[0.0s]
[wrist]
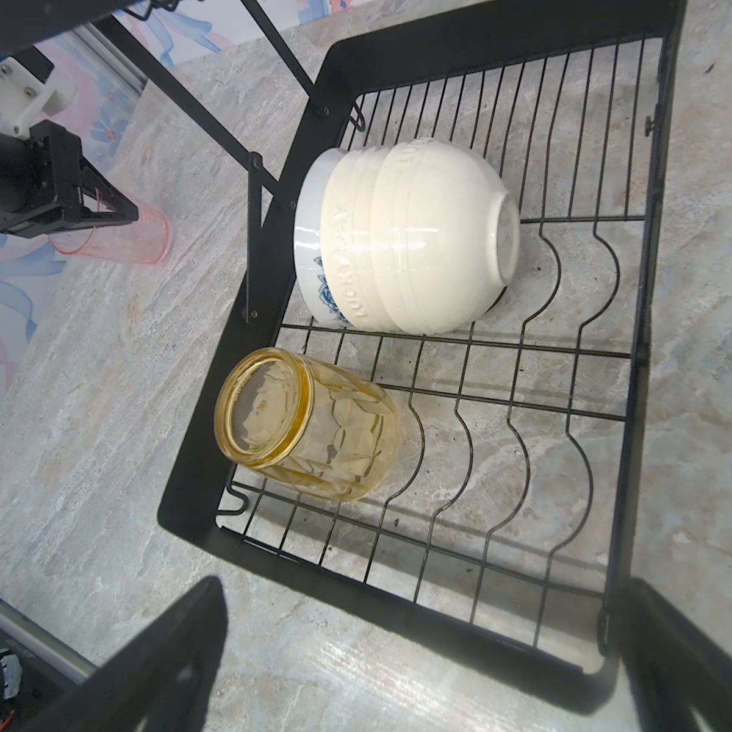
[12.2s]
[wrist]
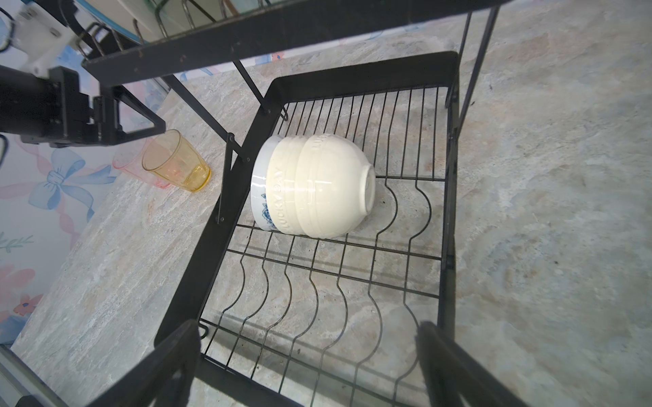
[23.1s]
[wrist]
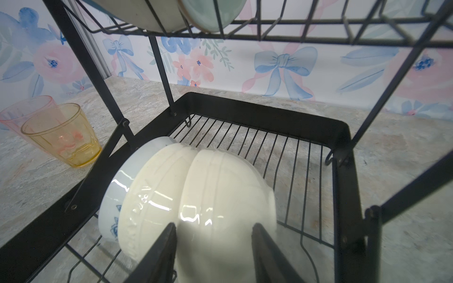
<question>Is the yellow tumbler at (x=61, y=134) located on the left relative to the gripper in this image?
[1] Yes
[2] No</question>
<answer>1</answer>
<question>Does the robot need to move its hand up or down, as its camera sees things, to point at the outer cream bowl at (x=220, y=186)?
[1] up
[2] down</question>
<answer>1</answer>
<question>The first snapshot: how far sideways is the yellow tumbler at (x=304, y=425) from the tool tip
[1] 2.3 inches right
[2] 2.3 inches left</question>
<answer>2</answer>
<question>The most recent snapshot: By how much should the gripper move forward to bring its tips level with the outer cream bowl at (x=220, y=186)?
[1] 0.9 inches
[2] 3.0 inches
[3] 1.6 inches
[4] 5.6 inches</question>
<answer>1</answer>
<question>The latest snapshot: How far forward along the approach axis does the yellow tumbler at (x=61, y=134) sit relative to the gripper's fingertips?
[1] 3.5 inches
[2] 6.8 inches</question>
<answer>2</answer>
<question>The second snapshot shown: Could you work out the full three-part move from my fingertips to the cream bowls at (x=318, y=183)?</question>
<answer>0.5 inches right / 0.2 inches up / 5.6 inches forward</answer>
